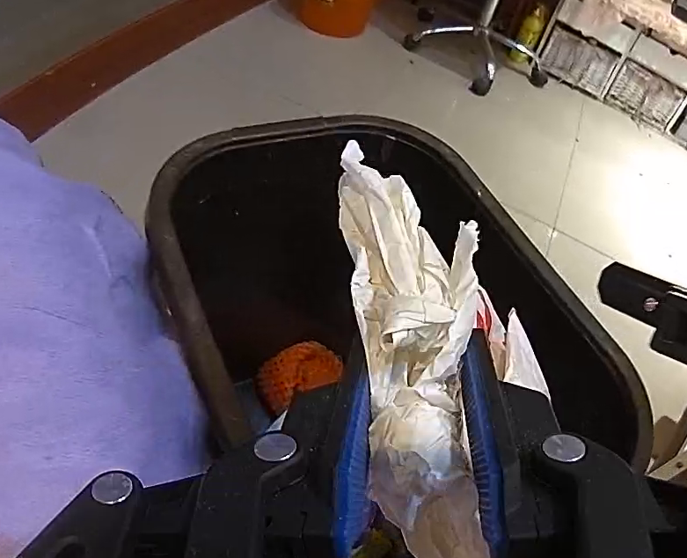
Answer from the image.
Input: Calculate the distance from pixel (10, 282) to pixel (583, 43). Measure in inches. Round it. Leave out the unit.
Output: 76
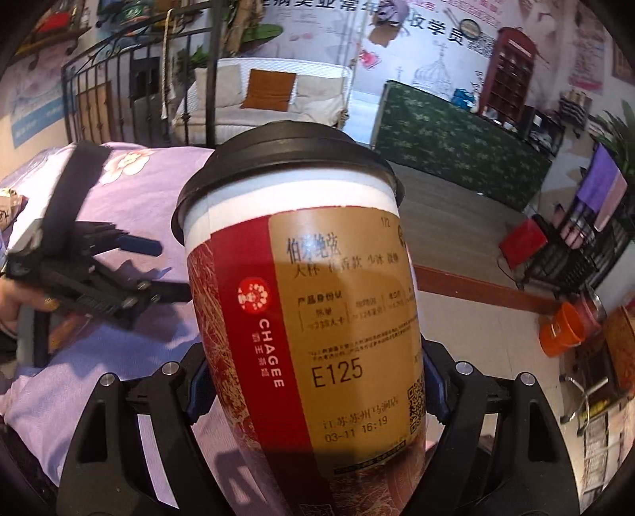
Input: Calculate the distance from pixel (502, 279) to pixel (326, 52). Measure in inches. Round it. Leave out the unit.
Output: 98
